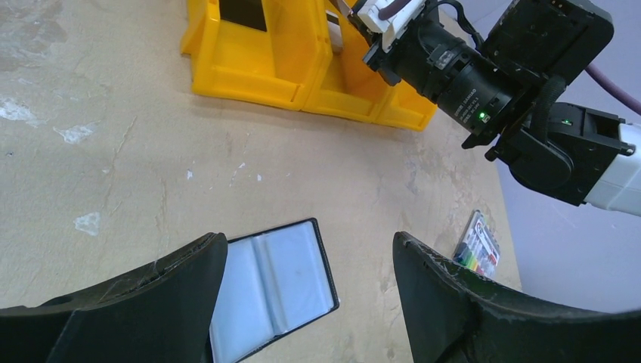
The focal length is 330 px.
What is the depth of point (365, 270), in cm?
40.5
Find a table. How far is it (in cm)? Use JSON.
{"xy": [113, 151], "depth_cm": 25.7}
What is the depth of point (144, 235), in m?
0.258
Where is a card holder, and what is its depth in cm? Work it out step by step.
Pixel: (276, 283)
Edges: (249, 235), (277, 338)
Apparent size = √((277 - 249)² + (338 - 235)²) = 107 px
Physical size ≈ 9.9 cm
Distance = focal length × physical size / apparent size = 330 × 9.9 / 107 = 30.5 cm
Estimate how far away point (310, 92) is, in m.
0.350
